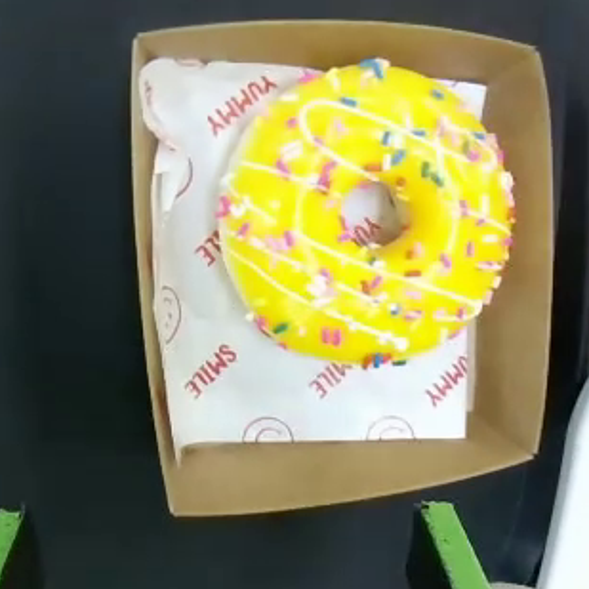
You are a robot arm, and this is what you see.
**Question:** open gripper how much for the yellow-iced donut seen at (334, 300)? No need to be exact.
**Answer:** approx. 93 millimetres

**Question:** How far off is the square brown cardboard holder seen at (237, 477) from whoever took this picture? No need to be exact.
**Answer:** approx. 223 millimetres

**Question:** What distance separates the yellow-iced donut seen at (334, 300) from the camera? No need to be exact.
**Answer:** approx. 207 millimetres

